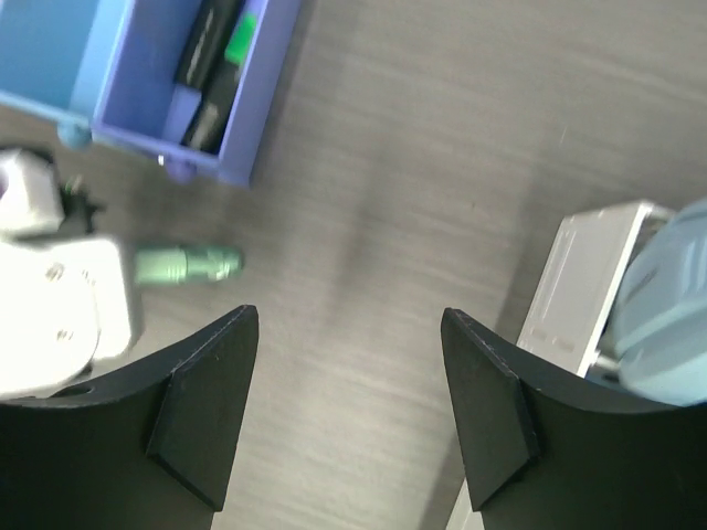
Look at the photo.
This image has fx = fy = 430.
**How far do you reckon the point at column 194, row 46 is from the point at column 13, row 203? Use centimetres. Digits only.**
21.9

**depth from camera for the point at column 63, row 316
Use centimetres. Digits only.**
13.6

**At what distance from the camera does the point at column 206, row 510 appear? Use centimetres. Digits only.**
10.1

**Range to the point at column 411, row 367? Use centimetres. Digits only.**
31.0

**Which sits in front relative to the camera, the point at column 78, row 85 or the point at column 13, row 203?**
point at column 13, row 203

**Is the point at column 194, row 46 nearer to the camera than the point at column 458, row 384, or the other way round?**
point at column 458, row 384

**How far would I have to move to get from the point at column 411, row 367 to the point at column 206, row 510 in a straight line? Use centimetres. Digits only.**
22.3

